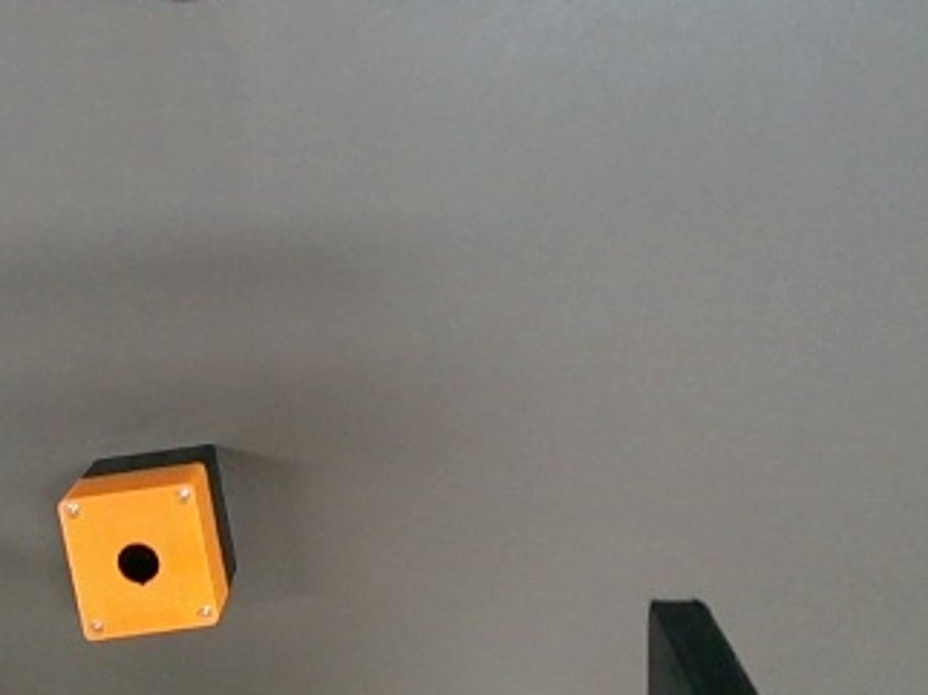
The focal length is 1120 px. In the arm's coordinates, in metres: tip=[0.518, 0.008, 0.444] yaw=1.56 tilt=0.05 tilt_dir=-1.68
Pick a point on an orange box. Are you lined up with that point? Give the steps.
Orange box: at (148, 546)
Where the gripper would land: (411, 235)
Error right in the image ≈ -0.137 m
Error up in the image ≈ -0.156 m
Image right, in the arm's axes = (cos(yaw), sin(yaw)) = (cos(1.56), sin(1.56)) = (0.011, 1.000)
Image up, in the arm's axes = (-sin(yaw), cos(yaw)) = (-1.000, 0.011)
Move = error right × image right + error up × image up = -0.137 × (0.011, 1.000) + (-0.156) × (-1.000, 0.011) = (0.154, -0.139) m
Target = tip + move = (0.518, 0.008) + (0.154, -0.139) = (0.672, -0.131) m
Length of the move = √(0.154² + (-0.139)²) = 0.207 m
Lined up (within 0.02 m)? 0.207 ≥ 0.02, so no
